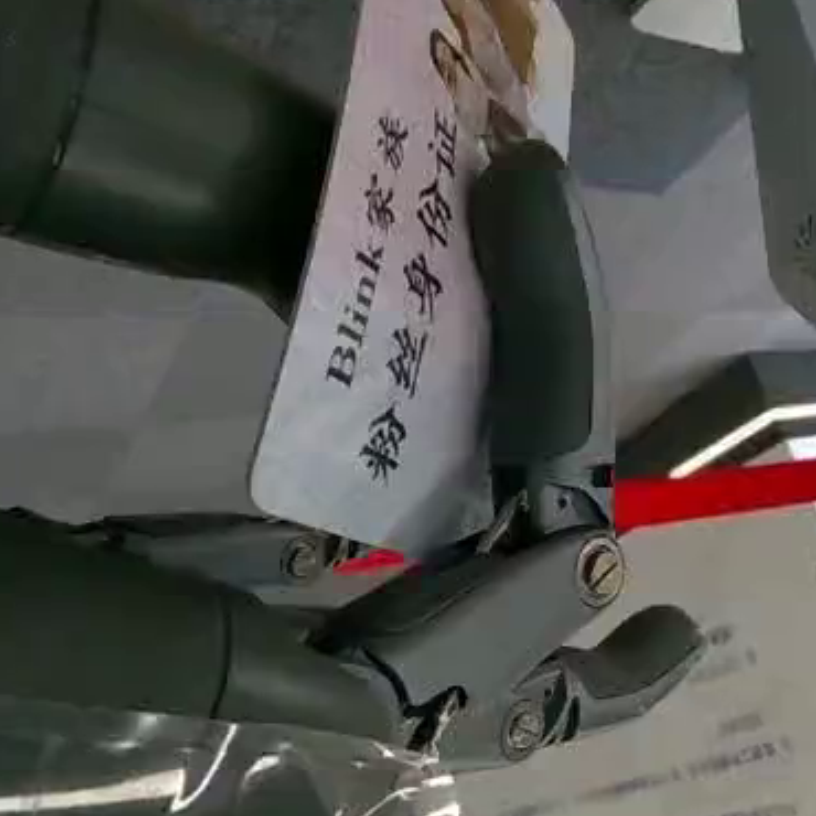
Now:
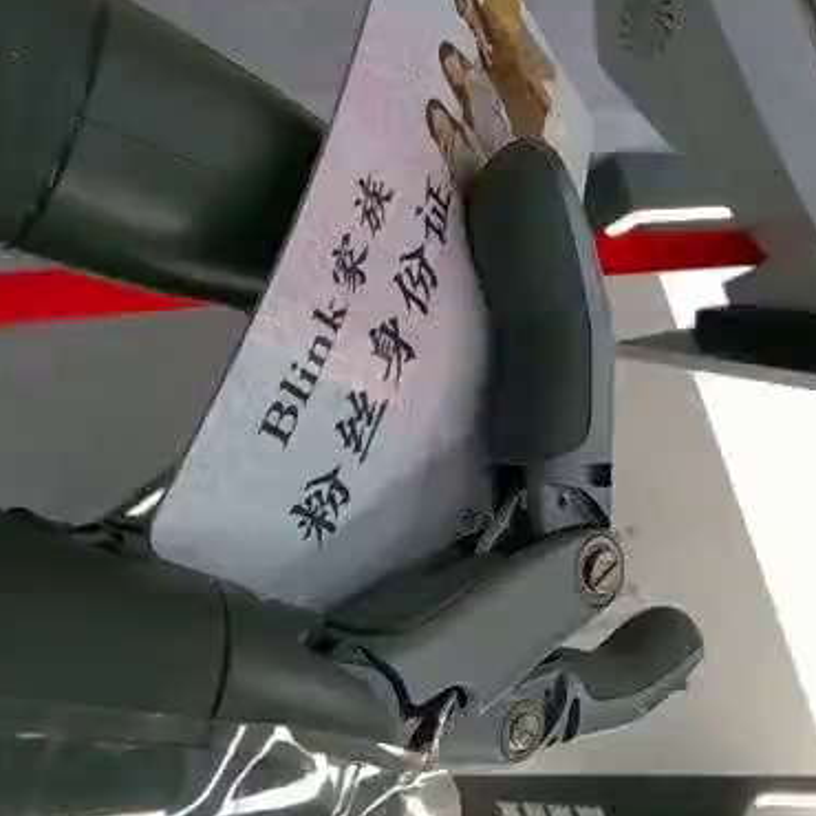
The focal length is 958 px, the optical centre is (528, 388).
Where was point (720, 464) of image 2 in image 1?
out of view
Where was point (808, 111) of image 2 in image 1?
out of view
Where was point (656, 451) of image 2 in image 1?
[806, 653]
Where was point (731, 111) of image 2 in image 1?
out of view
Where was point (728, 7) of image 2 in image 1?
out of view
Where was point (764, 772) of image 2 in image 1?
out of view
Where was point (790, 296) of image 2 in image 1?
out of view
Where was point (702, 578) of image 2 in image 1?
out of view
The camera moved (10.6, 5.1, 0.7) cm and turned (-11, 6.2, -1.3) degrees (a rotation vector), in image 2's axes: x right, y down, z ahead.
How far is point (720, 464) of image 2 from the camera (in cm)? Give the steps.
Same point in image 1: out of view, so can't triangulate
Depth by eye ≈ 307.6 cm
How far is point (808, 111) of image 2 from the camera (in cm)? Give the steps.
Same point in image 1: out of view, so can't triangulate
Depth by eye ≈ 120.5 cm
